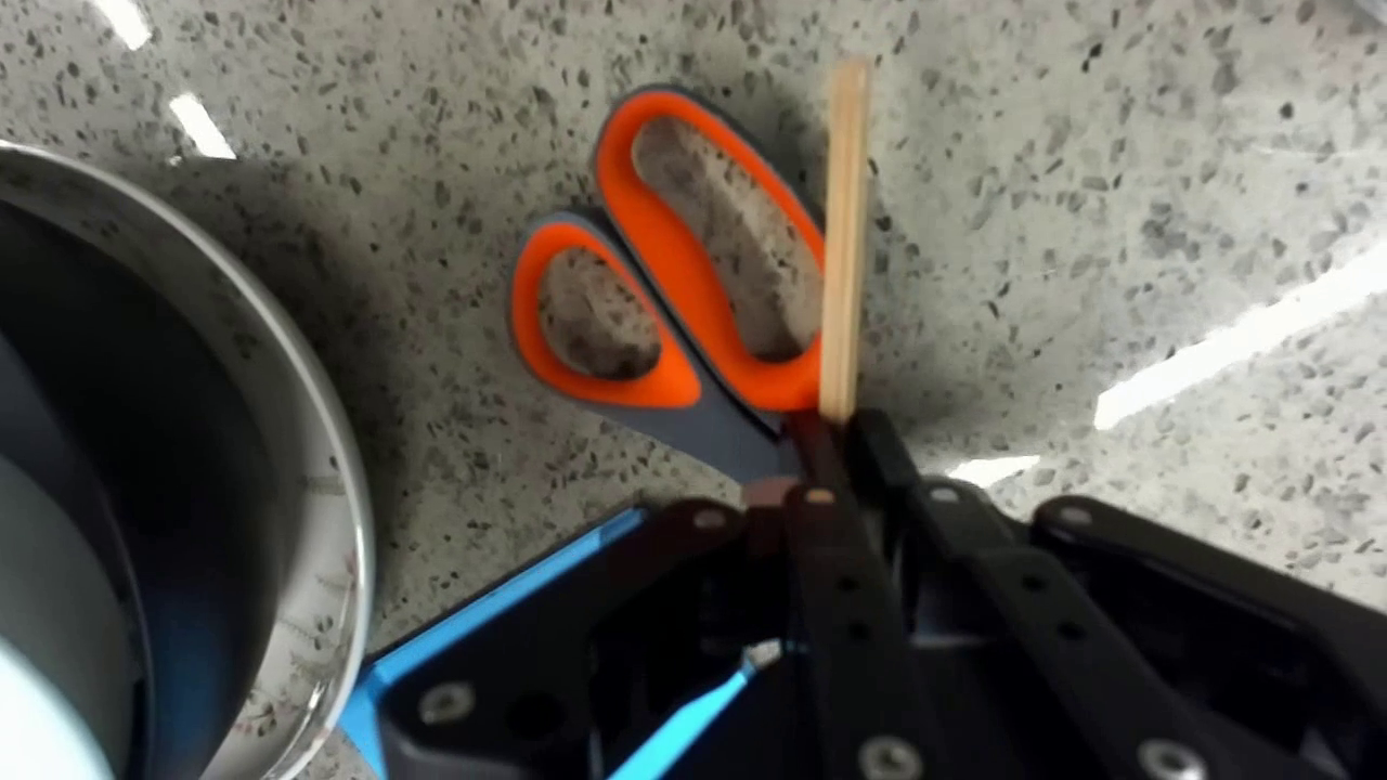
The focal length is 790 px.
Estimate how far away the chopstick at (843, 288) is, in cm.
15.0
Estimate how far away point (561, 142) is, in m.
0.180
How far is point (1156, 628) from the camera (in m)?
0.111
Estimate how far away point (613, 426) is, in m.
0.194
